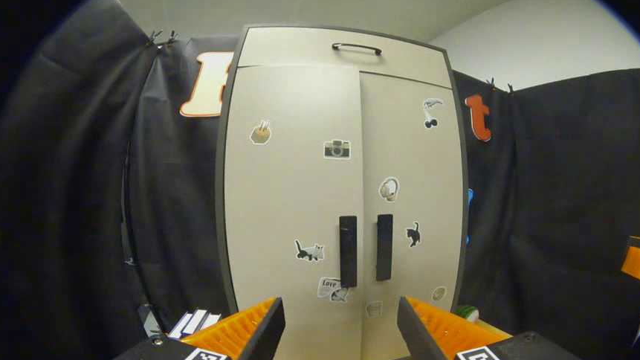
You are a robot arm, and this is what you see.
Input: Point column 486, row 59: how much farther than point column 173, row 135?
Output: 63.8 centimeters.
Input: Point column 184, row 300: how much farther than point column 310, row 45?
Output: 20.6 centimeters.
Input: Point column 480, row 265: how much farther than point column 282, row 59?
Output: 39.6 centimeters.
